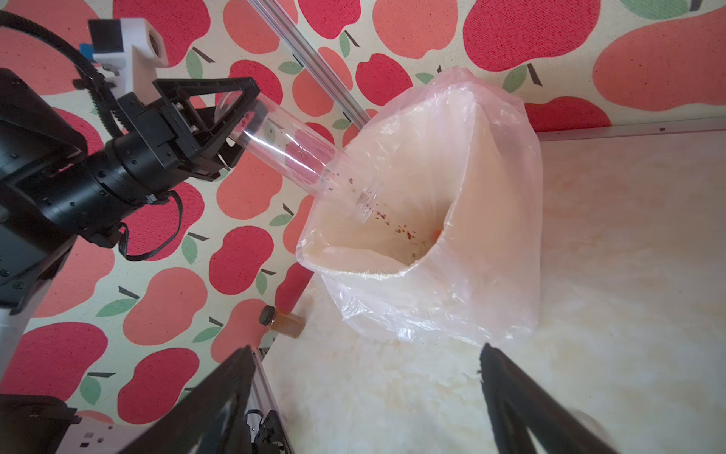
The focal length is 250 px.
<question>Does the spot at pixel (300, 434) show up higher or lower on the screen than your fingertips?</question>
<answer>lower</answer>
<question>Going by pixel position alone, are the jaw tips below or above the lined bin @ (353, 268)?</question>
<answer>below</answer>
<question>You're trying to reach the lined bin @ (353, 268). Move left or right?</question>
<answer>left</answer>
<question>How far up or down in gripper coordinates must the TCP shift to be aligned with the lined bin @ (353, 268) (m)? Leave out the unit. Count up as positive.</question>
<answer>-0.053</answer>
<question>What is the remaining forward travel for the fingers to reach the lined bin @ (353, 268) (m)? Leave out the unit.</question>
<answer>0.127</answer>
